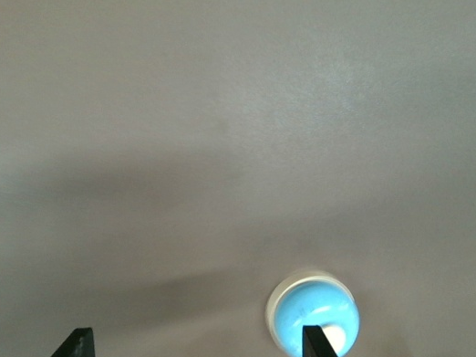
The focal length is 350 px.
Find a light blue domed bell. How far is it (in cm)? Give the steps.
Position in the image: (309, 298)
Endpoints: (266, 320), (357, 310)
Apparent span = √((357 - 266)² + (320 - 310)²) = 92 px
Actual span ≈ 6.4 cm
Depth = focal length × actual span / apparent span = 350 × 6.4 / 92 = 24.3 cm
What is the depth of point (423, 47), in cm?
24.0
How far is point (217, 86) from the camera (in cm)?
23.6
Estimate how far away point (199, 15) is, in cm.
22.7
